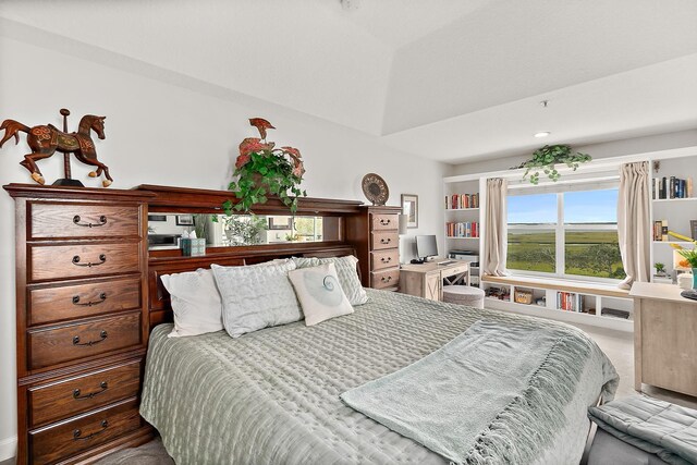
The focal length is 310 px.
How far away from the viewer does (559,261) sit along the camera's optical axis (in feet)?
14.9

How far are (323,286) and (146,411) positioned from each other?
121cm

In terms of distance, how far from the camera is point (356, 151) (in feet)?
12.0

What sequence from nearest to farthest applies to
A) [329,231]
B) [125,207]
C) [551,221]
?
1. [125,207]
2. [329,231]
3. [551,221]

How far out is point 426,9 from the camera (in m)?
2.31

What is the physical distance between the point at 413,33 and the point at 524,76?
37.3 inches

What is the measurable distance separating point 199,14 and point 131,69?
590 mm

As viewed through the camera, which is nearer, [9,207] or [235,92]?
[9,207]

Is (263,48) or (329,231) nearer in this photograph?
(263,48)

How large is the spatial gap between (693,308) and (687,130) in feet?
7.79

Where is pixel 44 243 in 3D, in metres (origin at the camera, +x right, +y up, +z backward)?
(-1.50, -0.05, -1.55)

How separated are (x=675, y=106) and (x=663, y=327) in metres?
1.92

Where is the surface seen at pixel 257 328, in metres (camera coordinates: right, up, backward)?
(-0.54, -0.57, -1.85)

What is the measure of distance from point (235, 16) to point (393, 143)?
228cm

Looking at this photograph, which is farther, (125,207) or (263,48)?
(263,48)

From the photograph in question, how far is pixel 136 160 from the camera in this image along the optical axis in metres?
2.14

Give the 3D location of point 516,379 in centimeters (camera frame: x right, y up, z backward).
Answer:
(66, -58, -123)

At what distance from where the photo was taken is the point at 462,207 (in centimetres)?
508

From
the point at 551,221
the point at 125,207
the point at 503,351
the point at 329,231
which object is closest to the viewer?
the point at 503,351

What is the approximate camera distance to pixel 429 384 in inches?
47.1

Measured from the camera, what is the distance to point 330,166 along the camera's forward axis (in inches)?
133

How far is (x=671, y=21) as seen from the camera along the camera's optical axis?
6.10ft

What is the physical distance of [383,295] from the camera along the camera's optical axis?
8.78 feet
